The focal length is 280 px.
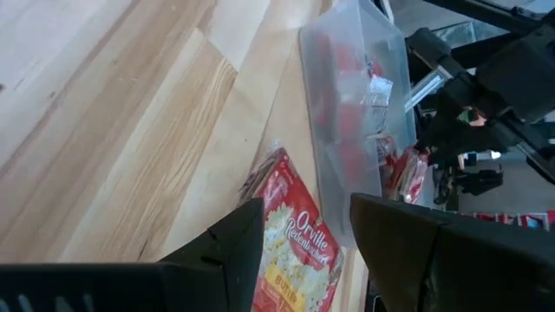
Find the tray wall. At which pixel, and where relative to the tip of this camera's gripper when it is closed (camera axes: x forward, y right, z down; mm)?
(348, 138), offset (178, 60, -41)

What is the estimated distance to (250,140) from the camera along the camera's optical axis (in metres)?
0.220

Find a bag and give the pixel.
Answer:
[290,238]

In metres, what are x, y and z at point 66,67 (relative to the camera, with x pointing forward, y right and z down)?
(0.122, -0.094, -0.041)

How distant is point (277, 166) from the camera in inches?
8.56

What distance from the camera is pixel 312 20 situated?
0.328 metres

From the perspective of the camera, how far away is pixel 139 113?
0.486ft

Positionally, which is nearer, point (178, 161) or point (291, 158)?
point (178, 161)

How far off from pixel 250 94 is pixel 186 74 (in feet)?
0.201

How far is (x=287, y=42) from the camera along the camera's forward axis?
0.280 m

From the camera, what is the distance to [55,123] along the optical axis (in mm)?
118

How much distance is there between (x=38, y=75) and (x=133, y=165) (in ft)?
0.176

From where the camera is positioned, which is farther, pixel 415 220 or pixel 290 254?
pixel 290 254

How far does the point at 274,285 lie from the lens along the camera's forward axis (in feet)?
0.679

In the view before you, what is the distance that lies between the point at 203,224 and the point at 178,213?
0.020m

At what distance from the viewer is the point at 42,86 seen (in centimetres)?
11.5

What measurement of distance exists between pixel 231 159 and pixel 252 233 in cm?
12.2

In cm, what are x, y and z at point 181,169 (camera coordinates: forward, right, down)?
(16.7, -5.8, 0.6)

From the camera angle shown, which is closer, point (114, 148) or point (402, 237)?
point (402, 237)
